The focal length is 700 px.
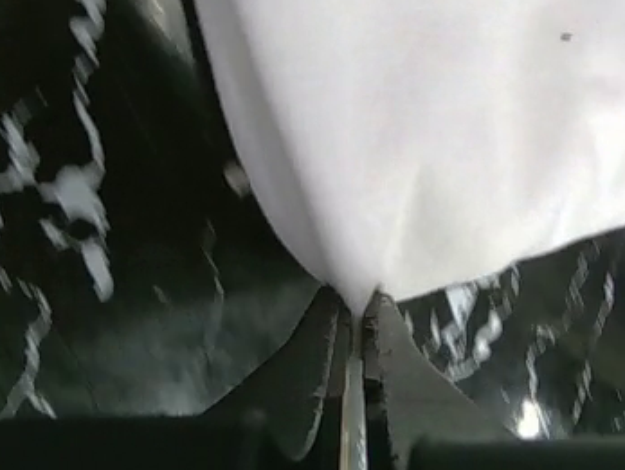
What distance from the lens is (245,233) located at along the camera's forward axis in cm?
15.0

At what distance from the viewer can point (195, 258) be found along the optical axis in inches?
5.82

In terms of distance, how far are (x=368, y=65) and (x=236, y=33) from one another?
2.4 centimetres

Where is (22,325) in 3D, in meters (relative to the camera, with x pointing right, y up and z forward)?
(-0.056, -0.017, 0.140)

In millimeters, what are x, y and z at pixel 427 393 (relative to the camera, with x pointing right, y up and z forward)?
(15, -21, 91)

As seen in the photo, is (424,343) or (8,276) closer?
(424,343)

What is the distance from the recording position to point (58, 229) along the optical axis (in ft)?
0.44

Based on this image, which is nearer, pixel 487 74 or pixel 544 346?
pixel 487 74

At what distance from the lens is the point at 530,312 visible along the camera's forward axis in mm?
194

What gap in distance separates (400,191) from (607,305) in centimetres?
10.6

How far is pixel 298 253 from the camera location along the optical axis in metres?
0.15

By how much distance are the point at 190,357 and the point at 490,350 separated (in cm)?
8.5

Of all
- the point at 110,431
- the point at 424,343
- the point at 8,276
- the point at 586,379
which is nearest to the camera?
the point at 110,431

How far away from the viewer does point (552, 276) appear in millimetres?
190

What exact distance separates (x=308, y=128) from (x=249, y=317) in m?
0.05

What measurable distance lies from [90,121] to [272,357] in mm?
56

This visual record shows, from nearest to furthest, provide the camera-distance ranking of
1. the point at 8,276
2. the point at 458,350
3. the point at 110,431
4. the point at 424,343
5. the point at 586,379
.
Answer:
the point at 110,431, the point at 424,343, the point at 8,276, the point at 458,350, the point at 586,379

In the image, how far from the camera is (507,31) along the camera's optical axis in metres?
0.13

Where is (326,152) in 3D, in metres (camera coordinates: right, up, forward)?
(0.003, 0.015, 0.126)

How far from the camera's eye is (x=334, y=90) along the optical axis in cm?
12.3

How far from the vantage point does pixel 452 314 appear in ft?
0.60

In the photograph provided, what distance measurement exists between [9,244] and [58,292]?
0.045 ft
